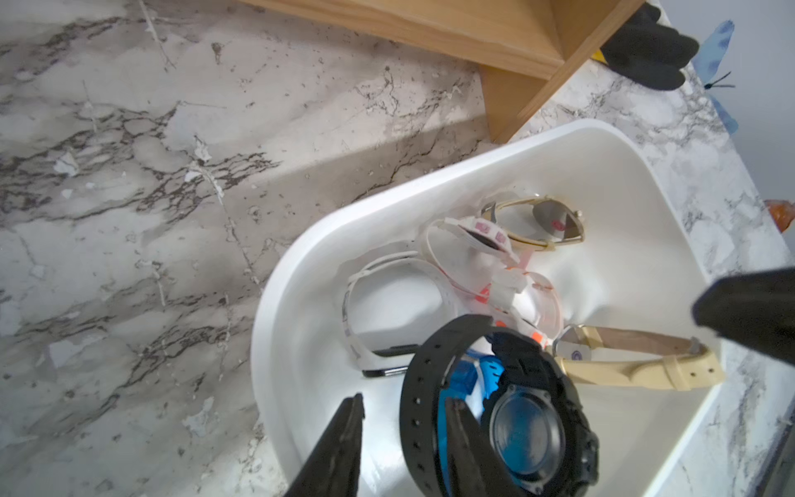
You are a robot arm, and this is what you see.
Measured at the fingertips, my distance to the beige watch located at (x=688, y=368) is 0.147 meters.
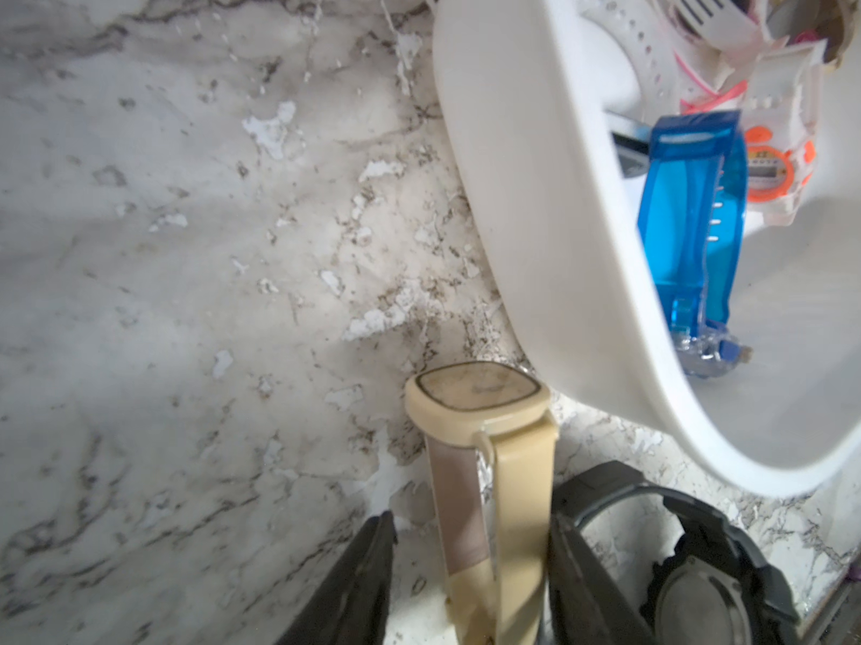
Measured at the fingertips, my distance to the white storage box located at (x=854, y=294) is 0.178 meters.
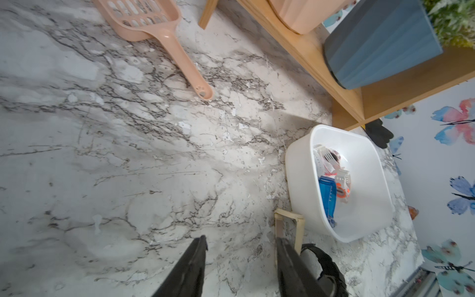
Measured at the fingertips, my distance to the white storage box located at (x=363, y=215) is 0.360 meters.
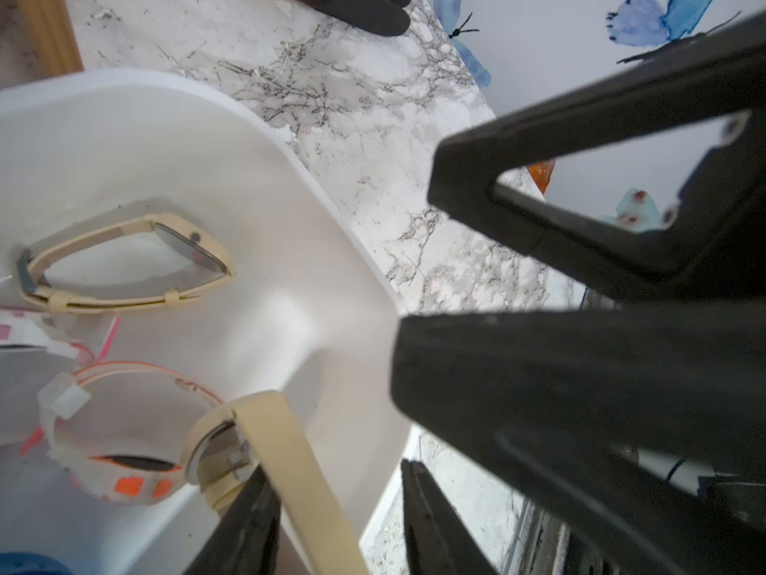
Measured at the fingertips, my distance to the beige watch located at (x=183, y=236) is 0.102 meters.
